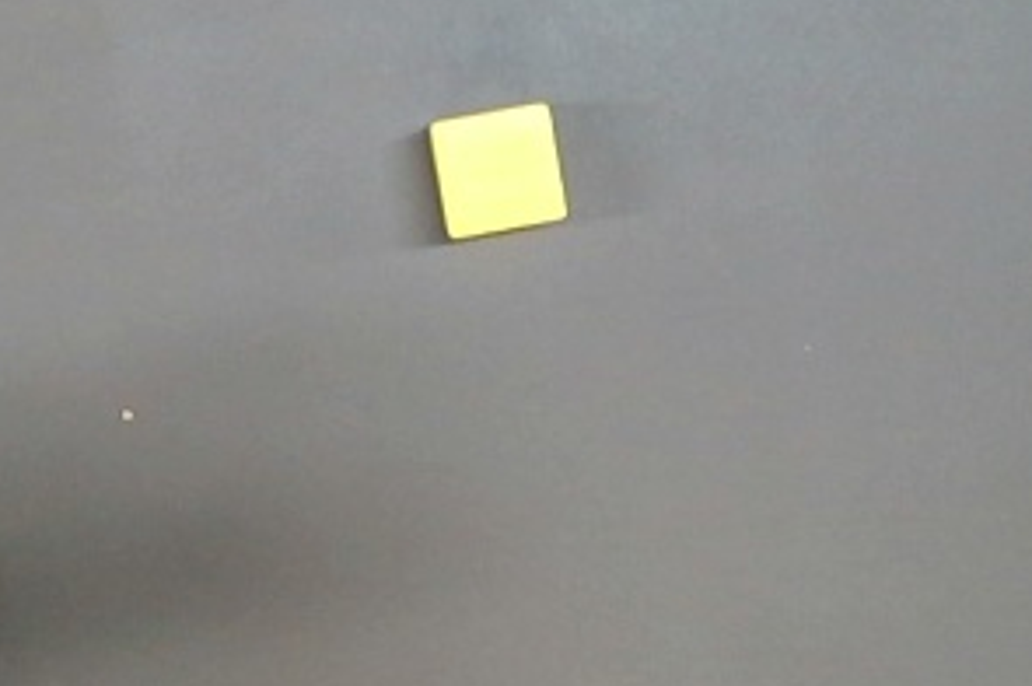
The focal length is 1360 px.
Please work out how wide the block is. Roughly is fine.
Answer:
51 mm
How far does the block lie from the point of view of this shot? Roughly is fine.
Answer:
570 mm
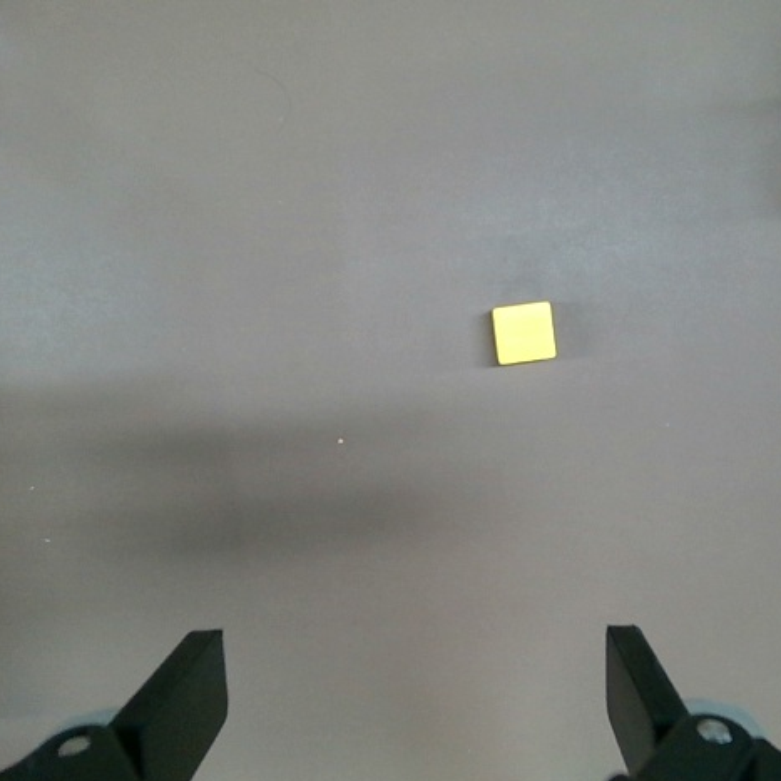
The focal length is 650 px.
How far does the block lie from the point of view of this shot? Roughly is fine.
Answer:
569 mm
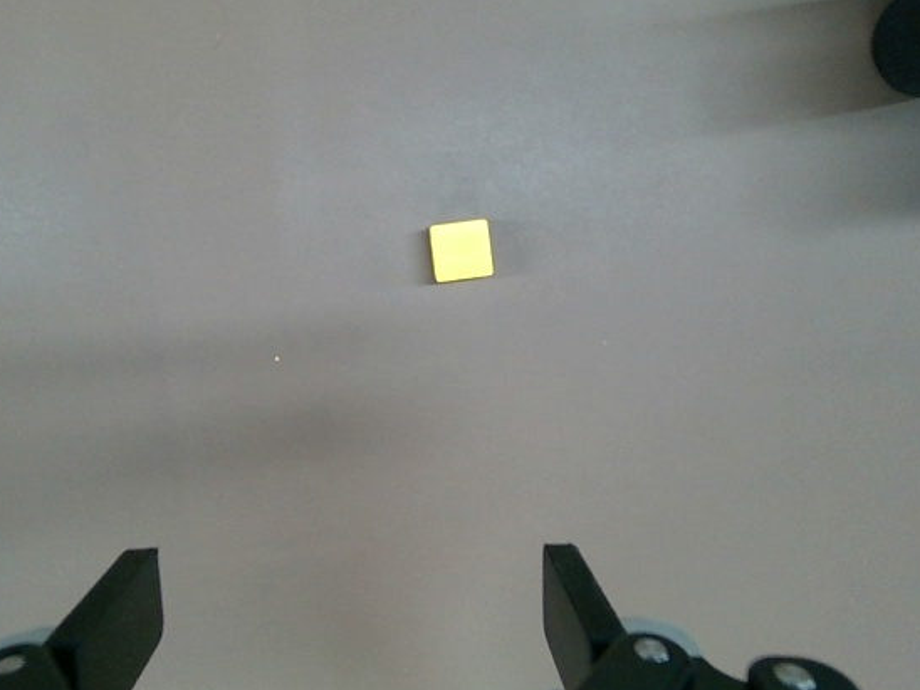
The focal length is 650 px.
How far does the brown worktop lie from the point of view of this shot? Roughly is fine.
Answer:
598 mm
